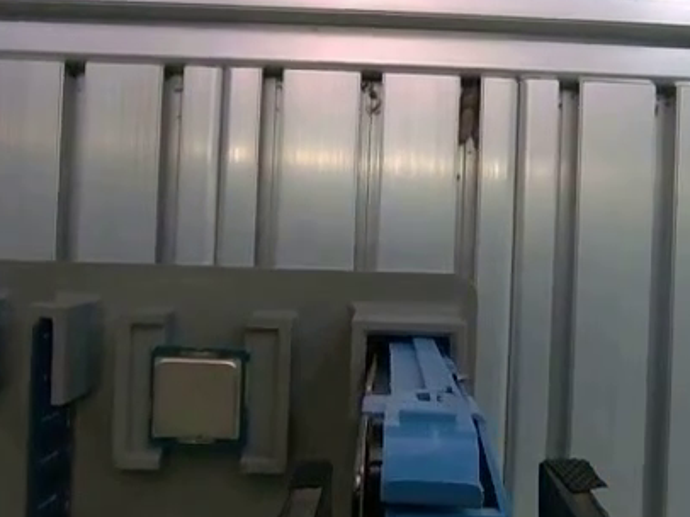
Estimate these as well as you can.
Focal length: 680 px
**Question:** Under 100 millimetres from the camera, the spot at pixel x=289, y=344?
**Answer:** no

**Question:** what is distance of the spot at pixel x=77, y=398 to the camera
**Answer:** The distance from the camera to the spot at pixel x=77, y=398 is 266 millimetres.

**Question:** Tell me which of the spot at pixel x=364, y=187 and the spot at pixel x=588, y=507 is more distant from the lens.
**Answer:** Of the spot at pixel x=364, y=187 and the spot at pixel x=588, y=507, the one farther from the camera is the spot at pixel x=364, y=187.

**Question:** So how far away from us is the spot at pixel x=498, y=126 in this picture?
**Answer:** From the viewpoint of this photo, the spot at pixel x=498, y=126 is 267 millimetres away.

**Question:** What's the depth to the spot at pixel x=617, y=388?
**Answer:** In camera coordinates, the spot at pixel x=617, y=388 has a depth of 267 millimetres.

